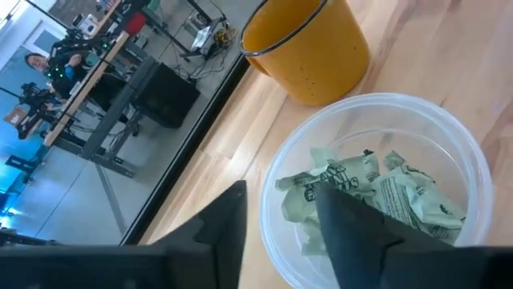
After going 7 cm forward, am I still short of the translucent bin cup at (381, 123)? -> no
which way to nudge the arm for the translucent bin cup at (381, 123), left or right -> right
